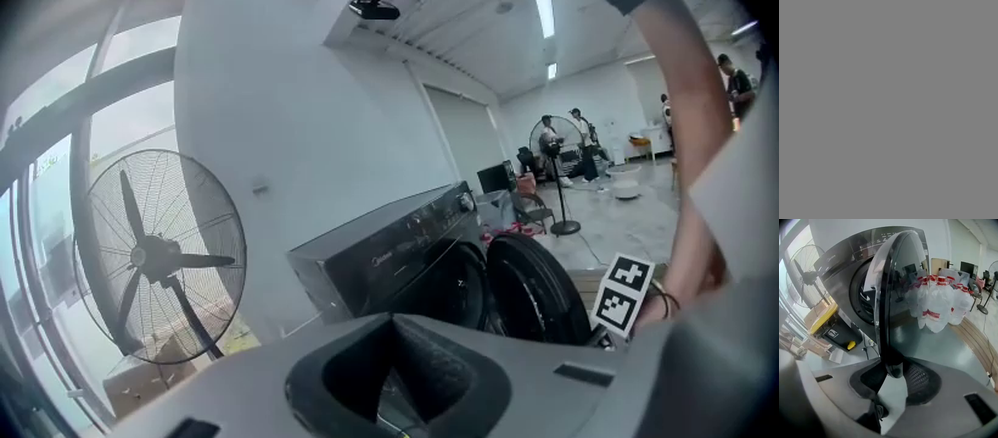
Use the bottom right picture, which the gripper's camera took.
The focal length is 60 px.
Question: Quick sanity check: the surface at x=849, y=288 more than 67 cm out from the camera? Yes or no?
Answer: no

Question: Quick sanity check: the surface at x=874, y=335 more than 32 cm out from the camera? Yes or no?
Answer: yes

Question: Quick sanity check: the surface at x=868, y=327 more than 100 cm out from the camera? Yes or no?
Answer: no

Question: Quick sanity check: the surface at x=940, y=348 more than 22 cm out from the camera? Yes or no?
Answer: yes

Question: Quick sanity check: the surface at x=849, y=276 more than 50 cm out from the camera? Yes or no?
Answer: no

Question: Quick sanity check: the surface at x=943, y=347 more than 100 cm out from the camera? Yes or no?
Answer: no

